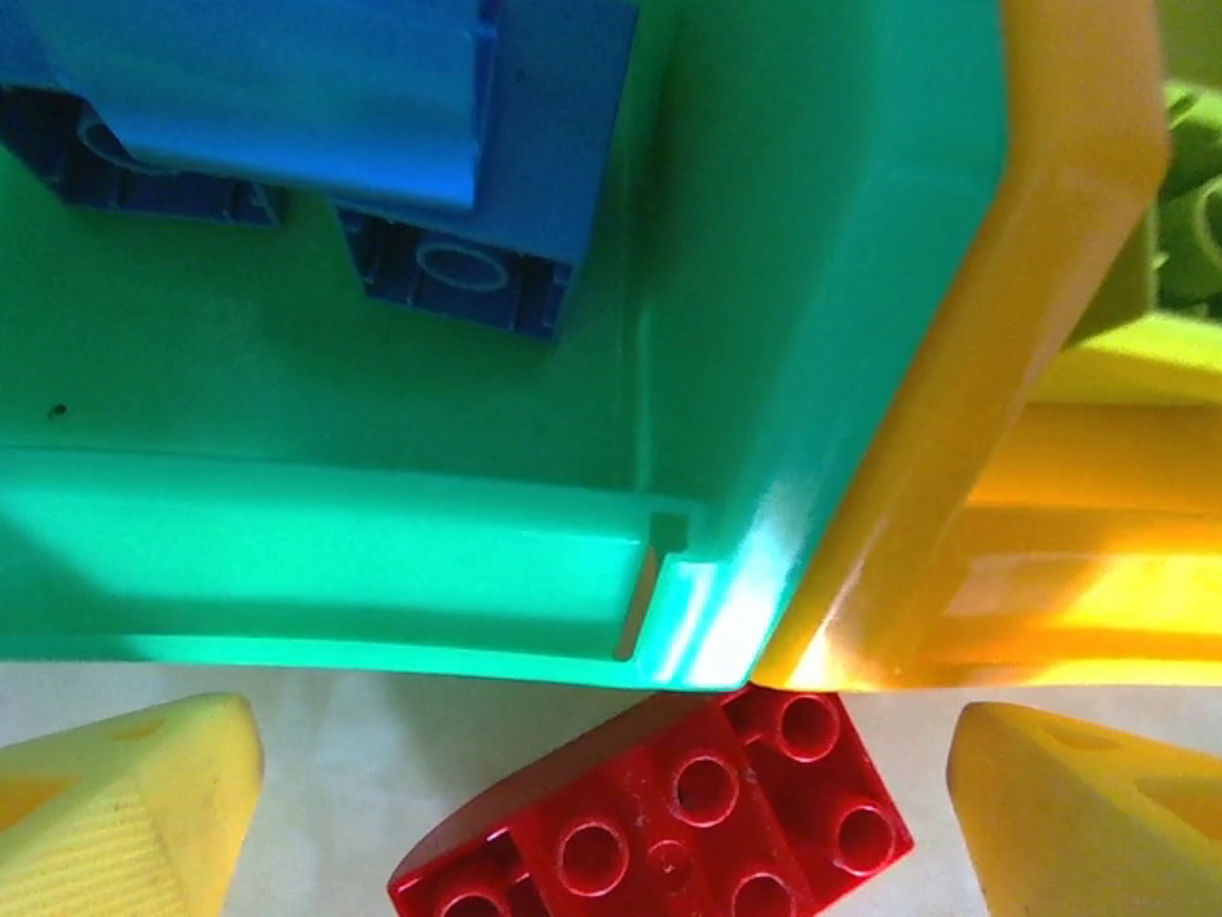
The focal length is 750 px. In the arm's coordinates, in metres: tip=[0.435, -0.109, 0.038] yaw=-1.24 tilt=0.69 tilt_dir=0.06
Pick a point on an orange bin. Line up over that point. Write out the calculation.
Orange bin: pixel (997, 297)
Going straight down, the gripper lands at: (586, 725)
Gap right in the image: about 0.017 m
Gap up in the image: about 0.038 m
Image right, in the arm's axes = (cos(yaw), sin(yaw)) = (cos(-1.24), sin(-1.24)) = (0.325, -0.946)
Image up, in the arm's axes = (-sin(yaw), cos(yaw)) = (0.946, 0.325)
Move = gap right * image right + gap up * image up = 0.017 * (0.325, -0.946) + 0.038 * (0.946, 0.325) = (0.041, -0.004) m
Goal = tip + move = (0.435, -0.109) + (0.041, -0.004) = (0.476, -0.113) m
Length of the move = sqrt(0.041^2 + (-0.004)^2) = 0.041 m
Already lined up (within 0.02 m)? 0.041 >= 0.02, so no
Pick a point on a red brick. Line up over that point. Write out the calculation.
Red brick: pixel (669, 831)
Going straight down, the gripper lands at: (586, 725)
Gap right in the image: about 0.009 m
Gap up in the image: about -0.011 m
Image right, in the arm's axes = (cos(yaw), sin(yaw)) = (cos(-1.24), sin(-1.24)) = (0.325, -0.946)
Image up, in the arm's axes = (-sin(yaw), cos(yaw)) = (0.946, 0.325)
Move = gap right * image right + gap up * image up = 0.009 * (0.325, -0.946) + (-0.011) * (0.946, 0.325) = (-0.007, -0.012) m
Goal = tip + move = (0.435, -0.109) + (-0.007, -0.012) = (0.428, -0.121) m
Length of the move = sqrt((-0.007)^2 + (-0.012)^2) = 0.014 m
Already lined up (within 0.02 m)? 0.014 < 0.02, so yes
